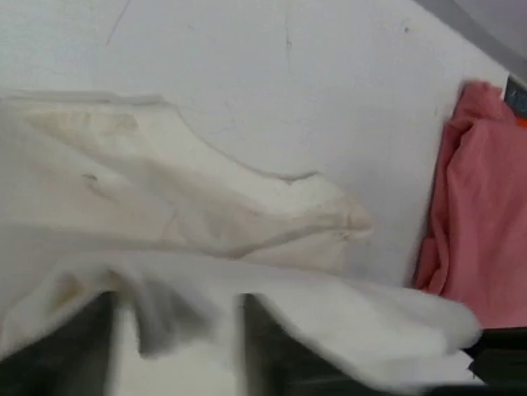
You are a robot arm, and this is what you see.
<question>Does reaching the cloth at (522, 204) mean moving the hand left or right?</question>
<answer>right</answer>
<question>how much further does the gripper need to advance to be level with the cloth at (522, 204)</question>
<answer>23.7 cm</answer>
